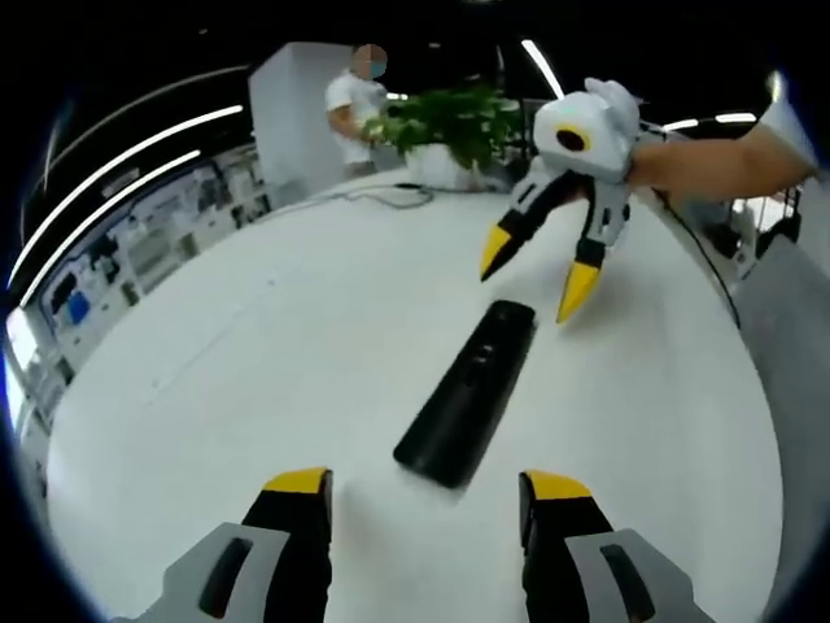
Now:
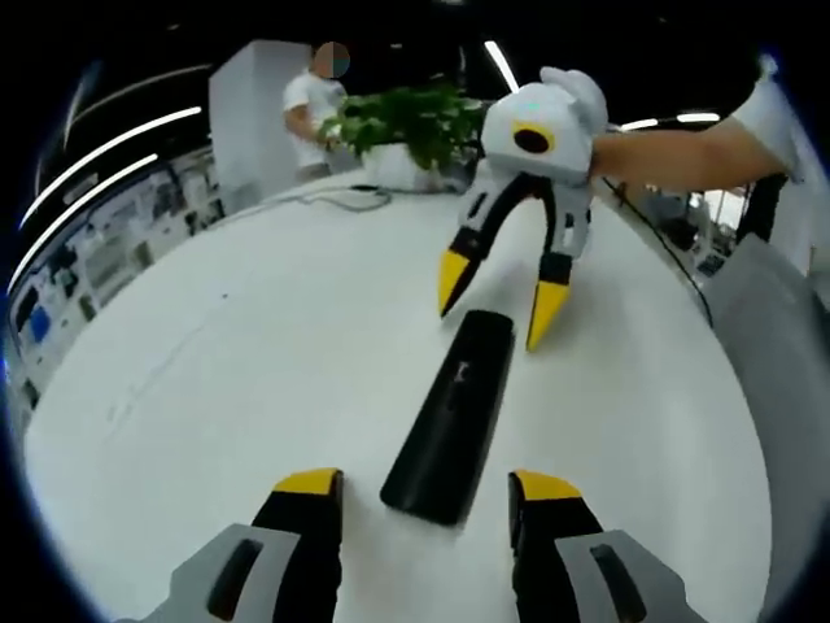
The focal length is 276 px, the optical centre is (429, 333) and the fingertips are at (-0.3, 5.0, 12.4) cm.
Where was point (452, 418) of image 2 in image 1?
[469, 393]
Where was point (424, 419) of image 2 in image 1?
[442, 392]
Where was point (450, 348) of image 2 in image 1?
[474, 332]
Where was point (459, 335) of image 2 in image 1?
[484, 321]
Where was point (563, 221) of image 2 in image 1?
[601, 213]
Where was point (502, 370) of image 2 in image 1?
[522, 353]
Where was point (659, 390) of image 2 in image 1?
[681, 386]
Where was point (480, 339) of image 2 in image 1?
[503, 326]
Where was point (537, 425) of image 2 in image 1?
[551, 406]
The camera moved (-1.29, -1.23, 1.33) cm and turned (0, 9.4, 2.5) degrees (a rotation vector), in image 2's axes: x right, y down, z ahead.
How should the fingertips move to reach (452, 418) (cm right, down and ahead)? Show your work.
In image 1: (469, 393)
Lens distortion: small
With the camera's turn undone = (469, 393) rotated by (0, -9.4, -2.5) degrees = (426, 392)
Parallax in x = 426 - 452 = -26 px
Pixels from centre = 426 - 429 = -3 px
Depth = (focal length × move right - pixels from centre × move ahead) / parallax = (276 × (-1.29) - (-3) × 1.33) / (-26) = (-356.04 - (-3.99)) / (-26) = -352.05 / (-26) = 13.5 cm
Right of the camera ≈ 1.2 cm
Down from the camera ≈ 4.3 cm
Offset = (right, down, depth) - fingertips = (1.2, 4.3, 13.5) - (-0.3, 5.0, 12.4) = (1.5, -0.7, 1.1) cm
Between the fingers? maybe
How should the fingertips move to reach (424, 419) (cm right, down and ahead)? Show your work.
In image 1: (442, 392)
Lens distortion: too large to triangulate
Depth ≈ 14.2 cm
Right of the camera ≈ -0.3 cm
Down from the camera ≈ 4.6 cm
Offset = (right, down, depth) - fingertips = (-0.3, 4.6, 14.2) - (-0.3, 5.0, 12.4) = (0.0, -0.4, 1.8) cm
Between the fingers? no
